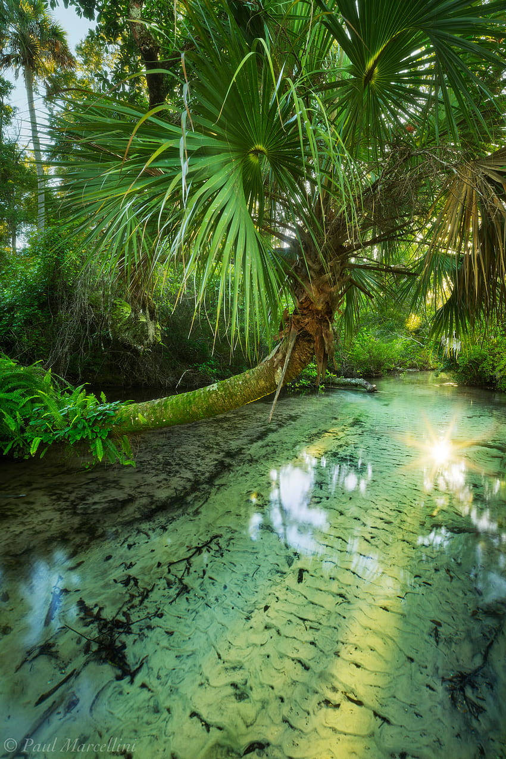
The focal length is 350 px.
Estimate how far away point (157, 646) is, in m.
1.871
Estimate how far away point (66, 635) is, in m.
1.889
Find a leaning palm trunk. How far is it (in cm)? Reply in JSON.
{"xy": [220, 392], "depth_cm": 286.9}
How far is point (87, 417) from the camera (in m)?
2.892
